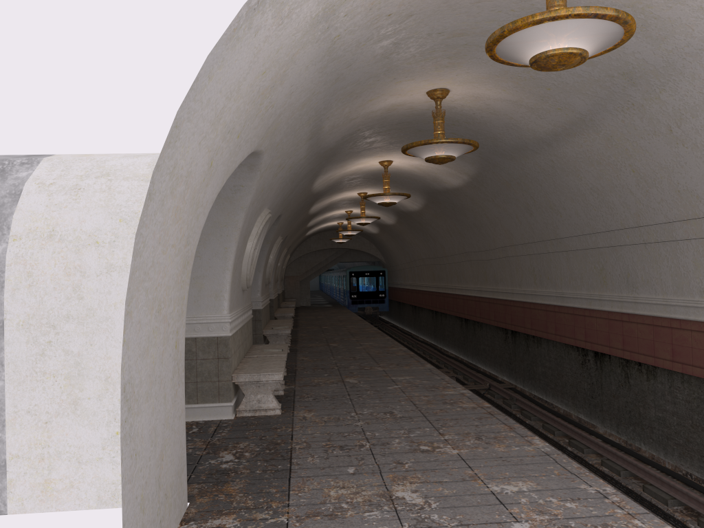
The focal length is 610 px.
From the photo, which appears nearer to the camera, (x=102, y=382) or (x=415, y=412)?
(x=102, y=382)

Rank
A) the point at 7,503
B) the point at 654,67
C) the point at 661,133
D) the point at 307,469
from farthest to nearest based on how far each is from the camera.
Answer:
the point at 661,133 → the point at 654,67 → the point at 307,469 → the point at 7,503

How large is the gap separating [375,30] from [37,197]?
305 cm

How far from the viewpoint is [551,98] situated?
749cm

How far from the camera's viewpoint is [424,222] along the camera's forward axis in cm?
1890

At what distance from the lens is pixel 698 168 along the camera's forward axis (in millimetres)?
6571

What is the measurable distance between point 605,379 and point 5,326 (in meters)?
8.62

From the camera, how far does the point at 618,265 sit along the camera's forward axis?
29.5 feet

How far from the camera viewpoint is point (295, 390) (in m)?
8.86

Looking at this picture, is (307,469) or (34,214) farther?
(307,469)

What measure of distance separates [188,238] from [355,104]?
397 cm

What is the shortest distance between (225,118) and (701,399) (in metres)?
6.72

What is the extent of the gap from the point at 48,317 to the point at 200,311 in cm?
277

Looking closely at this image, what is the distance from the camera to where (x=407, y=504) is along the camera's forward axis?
14.3 ft

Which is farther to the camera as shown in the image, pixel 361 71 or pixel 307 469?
pixel 361 71

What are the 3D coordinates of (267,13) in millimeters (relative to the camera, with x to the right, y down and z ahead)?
(-458, -1362, 3315)

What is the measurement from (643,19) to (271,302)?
15.1 metres

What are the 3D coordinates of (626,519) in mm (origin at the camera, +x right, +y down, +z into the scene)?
(1790, 1664, 3973)

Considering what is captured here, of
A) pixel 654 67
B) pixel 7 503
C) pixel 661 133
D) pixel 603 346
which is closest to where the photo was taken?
pixel 7 503

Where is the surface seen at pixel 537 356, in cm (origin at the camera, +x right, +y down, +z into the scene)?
(383, 191, 1260)

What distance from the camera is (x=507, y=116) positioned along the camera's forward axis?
859cm

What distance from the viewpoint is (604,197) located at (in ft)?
28.4

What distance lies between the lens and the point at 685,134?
6.39 metres
